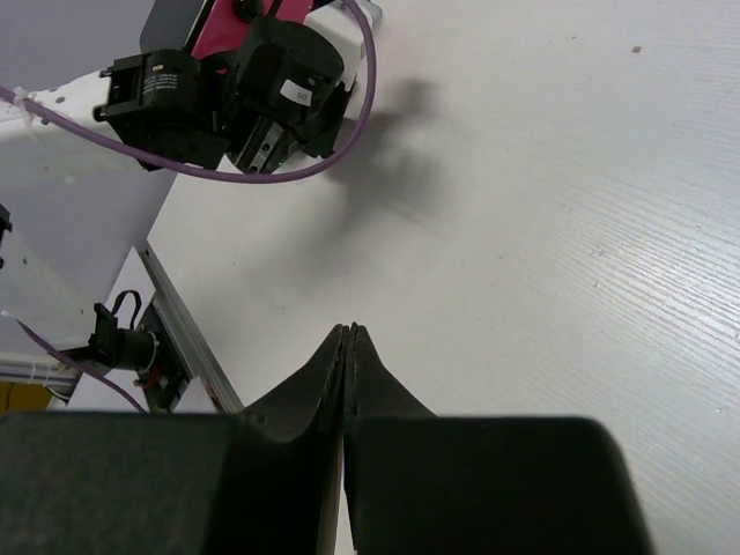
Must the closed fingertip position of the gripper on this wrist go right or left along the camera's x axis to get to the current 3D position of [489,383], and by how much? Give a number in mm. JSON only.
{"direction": "right", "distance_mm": 96}

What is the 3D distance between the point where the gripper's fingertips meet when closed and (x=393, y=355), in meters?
0.265

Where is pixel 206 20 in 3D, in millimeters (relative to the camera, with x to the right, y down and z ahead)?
(-163, -263, 445)

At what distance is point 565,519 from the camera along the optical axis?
0.097 feet

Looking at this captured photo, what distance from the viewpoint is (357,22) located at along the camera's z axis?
1.279 feet

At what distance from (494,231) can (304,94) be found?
18.4cm

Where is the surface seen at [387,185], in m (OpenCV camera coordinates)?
(0.018, -0.102, 0.470)

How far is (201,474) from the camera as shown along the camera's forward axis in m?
0.031

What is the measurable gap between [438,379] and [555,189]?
0.577 feet

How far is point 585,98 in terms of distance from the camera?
1.143ft

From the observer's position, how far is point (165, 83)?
0.315 metres

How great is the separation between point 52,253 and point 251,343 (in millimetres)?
550

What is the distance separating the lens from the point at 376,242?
0.461 meters

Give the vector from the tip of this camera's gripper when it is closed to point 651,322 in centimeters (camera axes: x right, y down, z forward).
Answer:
(18.2, 0.7, 13.2)

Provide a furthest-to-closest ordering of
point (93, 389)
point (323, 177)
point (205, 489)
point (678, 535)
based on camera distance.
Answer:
point (93, 389) > point (323, 177) > point (678, 535) > point (205, 489)

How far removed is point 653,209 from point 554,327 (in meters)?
0.101

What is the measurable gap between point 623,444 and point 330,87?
0.314 m

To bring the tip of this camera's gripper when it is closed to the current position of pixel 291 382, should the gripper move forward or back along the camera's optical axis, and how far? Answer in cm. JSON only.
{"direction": "back", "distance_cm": 5.4}

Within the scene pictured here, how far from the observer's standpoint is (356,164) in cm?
51.2

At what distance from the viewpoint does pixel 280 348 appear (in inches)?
20.53

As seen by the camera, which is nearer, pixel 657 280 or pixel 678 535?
pixel 678 535

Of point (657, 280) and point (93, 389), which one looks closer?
point (657, 280)

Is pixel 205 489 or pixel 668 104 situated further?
pixel 668 104

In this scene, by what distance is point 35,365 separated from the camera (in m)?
0.872

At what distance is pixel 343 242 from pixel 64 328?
372 millimetres

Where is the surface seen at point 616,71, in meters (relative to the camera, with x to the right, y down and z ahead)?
(0.185, -0.161, 0.337)

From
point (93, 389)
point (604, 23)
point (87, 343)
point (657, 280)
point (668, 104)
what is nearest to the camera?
point (657, 280)
